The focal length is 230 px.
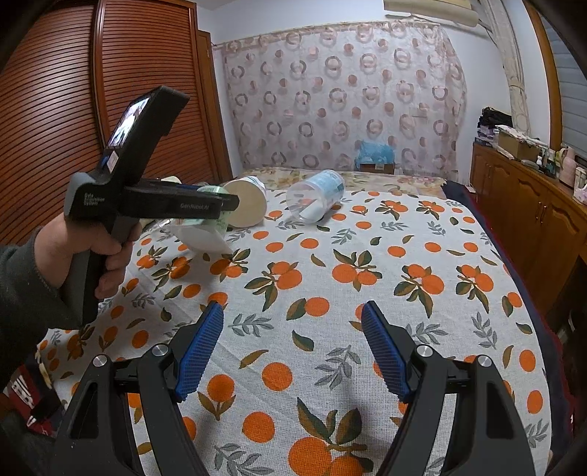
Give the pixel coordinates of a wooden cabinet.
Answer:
(533, 219)

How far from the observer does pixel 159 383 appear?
0.052 m

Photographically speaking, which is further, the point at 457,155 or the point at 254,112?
the point at 254,112

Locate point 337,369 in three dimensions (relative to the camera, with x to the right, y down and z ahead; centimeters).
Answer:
(3.0, 8.8, 13.2)

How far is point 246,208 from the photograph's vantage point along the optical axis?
313 millimetres

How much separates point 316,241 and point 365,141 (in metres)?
1.979

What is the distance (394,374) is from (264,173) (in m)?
1.490

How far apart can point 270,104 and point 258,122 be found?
228 mm

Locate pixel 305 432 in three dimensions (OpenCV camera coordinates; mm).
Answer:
(7, 113, 97)

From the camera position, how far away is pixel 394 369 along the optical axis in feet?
0.226

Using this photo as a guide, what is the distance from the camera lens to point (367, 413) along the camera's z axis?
0.333 ft

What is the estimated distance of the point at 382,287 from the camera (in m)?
0.193

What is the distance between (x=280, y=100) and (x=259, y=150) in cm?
58.5

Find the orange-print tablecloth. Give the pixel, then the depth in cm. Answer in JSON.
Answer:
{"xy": [367, 293], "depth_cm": 18.9}

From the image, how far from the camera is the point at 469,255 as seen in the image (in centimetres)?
20.8

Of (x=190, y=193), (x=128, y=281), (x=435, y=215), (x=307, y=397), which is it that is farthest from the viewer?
(x=435, y=215)

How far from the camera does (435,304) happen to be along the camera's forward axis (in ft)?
0.539

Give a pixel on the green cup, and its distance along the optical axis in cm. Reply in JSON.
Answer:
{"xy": [205, 227], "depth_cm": 20.8}

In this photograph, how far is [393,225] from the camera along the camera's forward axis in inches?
11.08

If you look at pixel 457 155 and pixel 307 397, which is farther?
pixel 457 155
